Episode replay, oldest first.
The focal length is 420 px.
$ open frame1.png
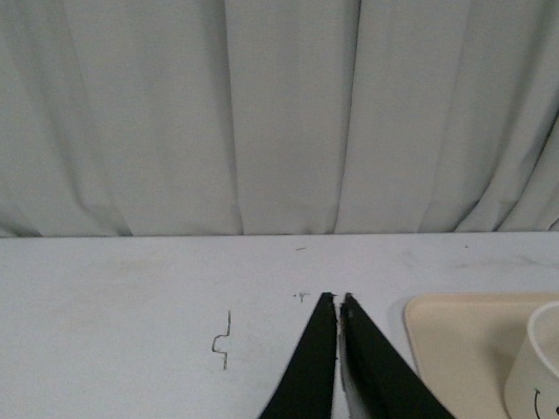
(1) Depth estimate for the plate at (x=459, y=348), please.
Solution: 38.7 cm
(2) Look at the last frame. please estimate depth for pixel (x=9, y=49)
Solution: 37.9 cm
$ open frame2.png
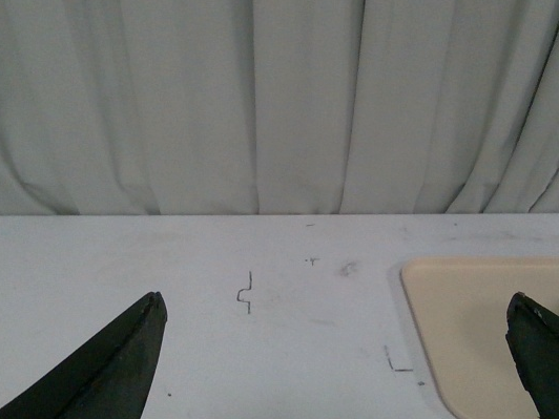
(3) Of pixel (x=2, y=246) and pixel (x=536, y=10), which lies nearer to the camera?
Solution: Pixel (x=536, y=10)
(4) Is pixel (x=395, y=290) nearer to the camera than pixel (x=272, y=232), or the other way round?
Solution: Pixel (x=395, y=290)
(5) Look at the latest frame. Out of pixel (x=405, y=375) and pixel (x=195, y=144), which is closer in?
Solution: Pixel (x=405, y=375)
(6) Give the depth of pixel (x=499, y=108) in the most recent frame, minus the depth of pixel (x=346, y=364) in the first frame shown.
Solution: 41.6 cm
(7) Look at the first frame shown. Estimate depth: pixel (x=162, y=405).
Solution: 35.0 cm
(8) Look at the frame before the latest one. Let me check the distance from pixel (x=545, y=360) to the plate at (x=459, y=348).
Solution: 11.7 cm
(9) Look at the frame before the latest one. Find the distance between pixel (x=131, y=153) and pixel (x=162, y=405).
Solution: 25.1 cm
